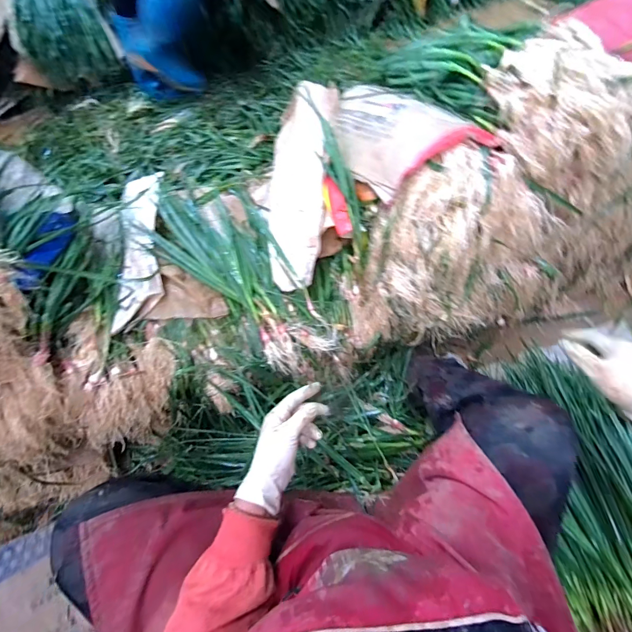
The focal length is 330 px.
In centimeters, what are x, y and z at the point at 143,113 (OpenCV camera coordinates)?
(-63.0, -73.8, 121.7)

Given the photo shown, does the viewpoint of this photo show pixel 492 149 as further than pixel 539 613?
Yes

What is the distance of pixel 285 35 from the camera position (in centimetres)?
148.2

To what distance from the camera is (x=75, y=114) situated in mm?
1369

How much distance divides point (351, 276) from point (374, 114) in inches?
13.65

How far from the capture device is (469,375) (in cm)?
58.7

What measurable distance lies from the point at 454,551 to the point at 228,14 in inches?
70.25

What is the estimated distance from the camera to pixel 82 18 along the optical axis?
1.23 metres

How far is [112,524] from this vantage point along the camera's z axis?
0.38 metres

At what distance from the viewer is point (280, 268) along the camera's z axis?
719mm

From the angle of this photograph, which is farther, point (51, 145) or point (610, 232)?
point (51, 145)

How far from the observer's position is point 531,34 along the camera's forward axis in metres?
0.65

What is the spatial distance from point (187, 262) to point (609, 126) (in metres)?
0.79

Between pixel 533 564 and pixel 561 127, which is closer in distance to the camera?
pixel 533 564

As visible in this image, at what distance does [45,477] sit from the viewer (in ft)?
2.19

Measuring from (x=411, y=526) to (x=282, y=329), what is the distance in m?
0.39

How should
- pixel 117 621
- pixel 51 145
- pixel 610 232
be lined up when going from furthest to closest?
pixel 51 145, pixel 610 232, pixel 117 621

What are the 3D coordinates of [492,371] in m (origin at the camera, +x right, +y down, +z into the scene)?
(0.463, 0.145, 0.877)

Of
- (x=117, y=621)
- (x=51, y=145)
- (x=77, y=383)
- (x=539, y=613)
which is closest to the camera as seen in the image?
(x=117, y=621)

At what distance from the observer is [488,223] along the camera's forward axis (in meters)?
0.61

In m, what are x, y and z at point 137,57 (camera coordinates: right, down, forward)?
(-0.621, -0.900, 1.160)

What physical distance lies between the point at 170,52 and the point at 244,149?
0.51 m

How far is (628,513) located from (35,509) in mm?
1208
